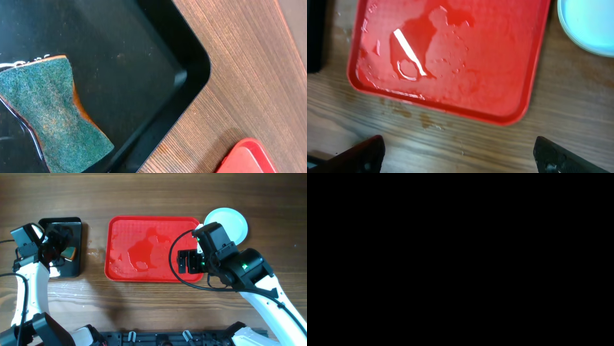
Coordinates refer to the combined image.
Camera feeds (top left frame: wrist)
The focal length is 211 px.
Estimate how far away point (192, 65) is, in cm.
24.4
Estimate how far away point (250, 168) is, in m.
0.33
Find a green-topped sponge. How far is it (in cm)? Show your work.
Pixel: (52, 116)
Endpoints: (23, 65), (90, 166)
Span in pixels = sqrt((90 - 23)^2 + (166 - 65)^2) = 121 px
Real span ≈ 8.7 cm
Distance from the camera = focal length * real span / span in pixels = 211 * 8.7 / 121 = 15.2 cm
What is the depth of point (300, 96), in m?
0.43
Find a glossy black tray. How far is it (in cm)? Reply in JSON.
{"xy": [152, 58], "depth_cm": 23.2}
